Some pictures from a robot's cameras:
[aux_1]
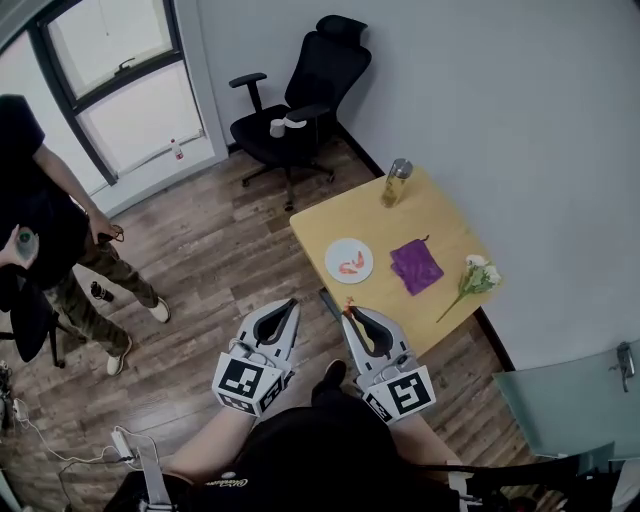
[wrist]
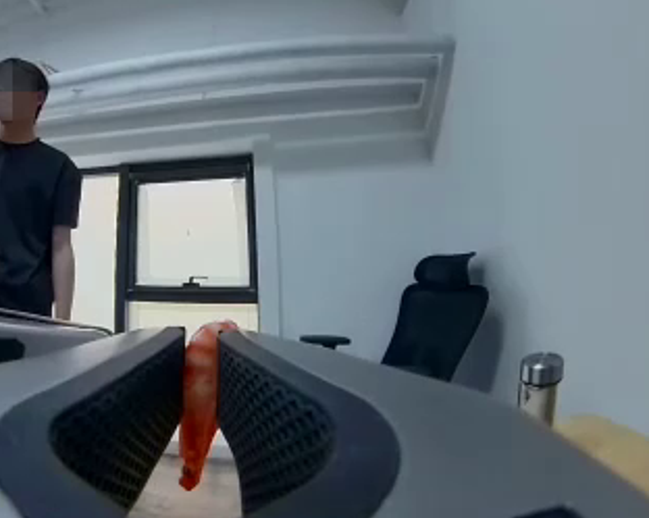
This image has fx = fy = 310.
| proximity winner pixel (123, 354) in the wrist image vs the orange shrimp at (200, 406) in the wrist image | pixel (123, 354) in the wrist image |
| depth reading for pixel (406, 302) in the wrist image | 1.76 m |
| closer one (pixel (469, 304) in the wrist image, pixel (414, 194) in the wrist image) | pixel (469, 304) in the wrist image |
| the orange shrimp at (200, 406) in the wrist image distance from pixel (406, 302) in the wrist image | 1.73 m |
